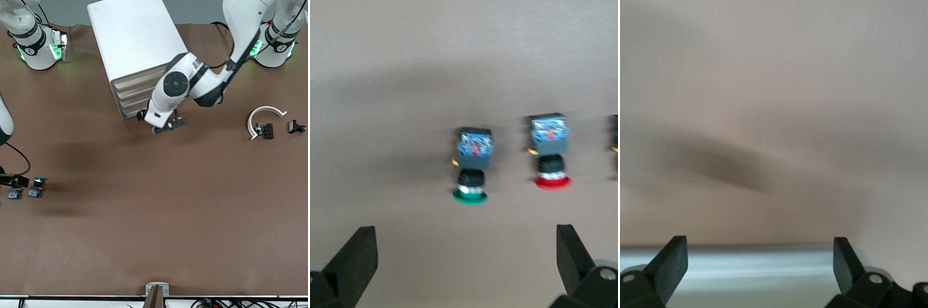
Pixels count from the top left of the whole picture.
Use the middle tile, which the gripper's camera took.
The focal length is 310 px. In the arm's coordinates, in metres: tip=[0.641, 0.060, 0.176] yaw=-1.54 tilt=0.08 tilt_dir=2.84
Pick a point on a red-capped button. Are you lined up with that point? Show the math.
Red-capped button: pixel (550, 151)
Where the gripper would land: (478, 150)
Gap right in the picture ~ 0.073 m
Gap up in the picture ~ -0.001 m
Picture right, in the arm's axes = (cos(yaw), sin(yaw)) = (cos(-1.54), sin(-1.54)) = (0.031, -1.000)
Picture up, in the arm's axes = (-sin(yaw), cos(yaw)) = (1.000, 0.031)
Move = gap right * picture right + gap up * picture up = 0.073 * (0.031, -1.000) + (-0.001) * (1.000, 0.031) = (0.001, -0.073) m
Goal = tip + move = (0.641, 0.060) + (0.001, -0.073) = (0.642, -0.013) m
Distance to move = sqrt(0.001**2 + (-0.073)**2) = 0.073 m
Lined up (within 0.02 m)? 0.073 >= 0.02, so no
